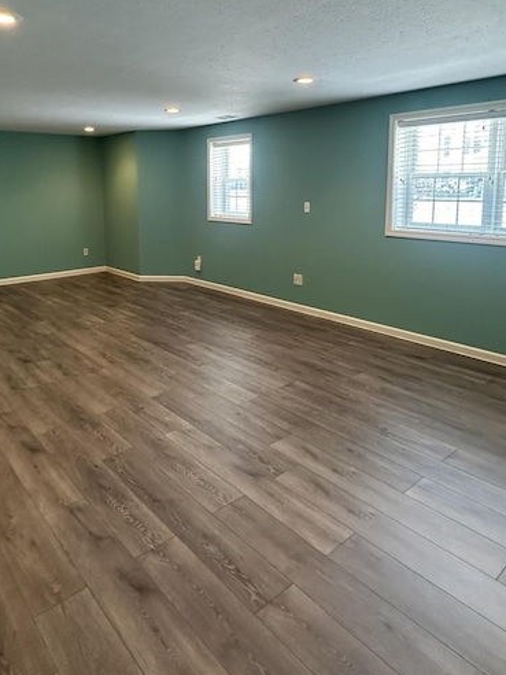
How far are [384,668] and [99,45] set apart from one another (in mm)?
3102

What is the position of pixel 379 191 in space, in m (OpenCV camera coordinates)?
(1.27, -1.53, 4.39)

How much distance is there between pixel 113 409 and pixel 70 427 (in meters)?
0.32

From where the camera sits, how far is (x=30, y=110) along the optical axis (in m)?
4.16

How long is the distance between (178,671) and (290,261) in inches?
170

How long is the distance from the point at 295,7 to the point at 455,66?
1.81 m

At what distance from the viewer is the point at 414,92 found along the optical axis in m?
3.87

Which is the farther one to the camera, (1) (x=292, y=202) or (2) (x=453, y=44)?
(1) (x=292, y=202)

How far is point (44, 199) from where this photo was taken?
640 cm

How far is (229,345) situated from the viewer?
4371 millimetres

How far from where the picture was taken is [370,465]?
2.67 meters

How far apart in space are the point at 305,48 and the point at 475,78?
6.11 ft

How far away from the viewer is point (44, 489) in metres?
2.34

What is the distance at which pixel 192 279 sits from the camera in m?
6.78

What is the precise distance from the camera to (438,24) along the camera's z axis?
216 centimetres

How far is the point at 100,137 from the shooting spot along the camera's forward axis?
6.67 m

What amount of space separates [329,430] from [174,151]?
5.01 m

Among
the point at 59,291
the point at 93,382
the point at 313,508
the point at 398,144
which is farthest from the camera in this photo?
the point at 59,291

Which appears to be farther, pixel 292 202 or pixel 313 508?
pixel 292 202

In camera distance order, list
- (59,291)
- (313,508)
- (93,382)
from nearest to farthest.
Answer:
(313,508) < (93,382) < (59,291)

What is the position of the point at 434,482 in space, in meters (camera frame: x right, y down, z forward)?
(0.91, 0.68, 2.57)

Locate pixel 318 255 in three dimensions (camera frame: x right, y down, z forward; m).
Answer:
(0.74, -1.01, 5.08)

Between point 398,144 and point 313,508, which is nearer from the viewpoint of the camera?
point 313,508
